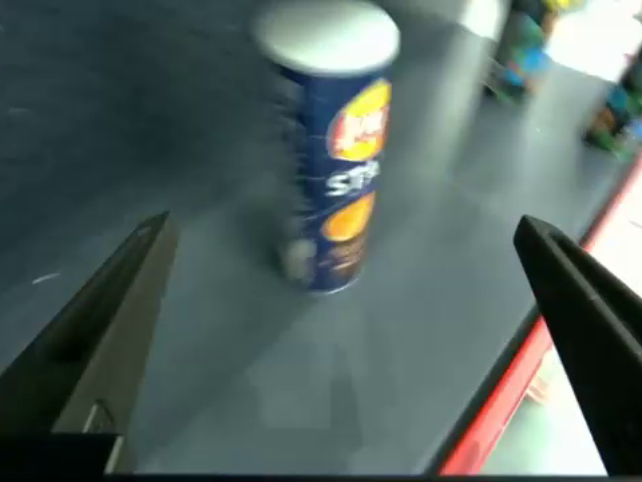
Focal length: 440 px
depth from camera for the spot at pixel (226, 342)
Answer in mm. Reply in plain English.
The z-distance from the camera to the spot at pixel (226, 342) is 336 mm.
i need the depth for the spot at pixel (420, 419)
Answer in mm. Reply in plain English.
The spot at pixel (420, 419) sits 293 mm from the camera.
Give me the depth of the spot at pixel (480, 138). Answer in mm. Reply in plain English.
The spot at pixel (480, 138) has a depth from the camera of 501 mm.
Which has the larger depth value, the spot at pixel (537, 60) or the spot at pixel (356, 374)? Reply in plain English.
Seen from the camera, of the spot at pixel (537, 60) and the spot at pixel (356, 374) the further one is the spot at pixel (537, 60).
Need depth of the spot at pixel (218, 22) from the camera. Answer in mm. Reply in plain English.
In camera coordinates, the spot at pixel (218, 22) has a depth of 333 mm.
what is distance of the spot at pixel (167, 328) to the camera
Answer in mm. Reply in plain English.
The camera's distance to the spot at pixel (167, 328) comes out to 343 mm.
